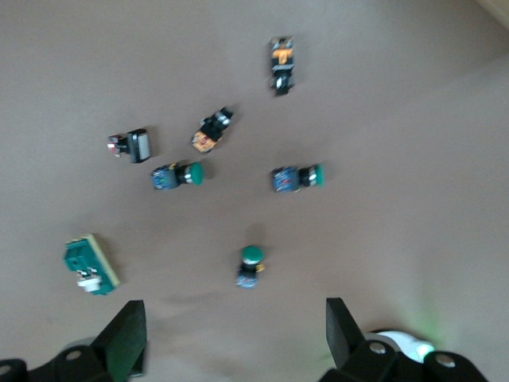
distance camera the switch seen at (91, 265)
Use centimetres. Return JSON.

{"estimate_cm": 56.6}

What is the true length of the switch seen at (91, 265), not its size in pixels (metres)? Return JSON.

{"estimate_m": 0.121}

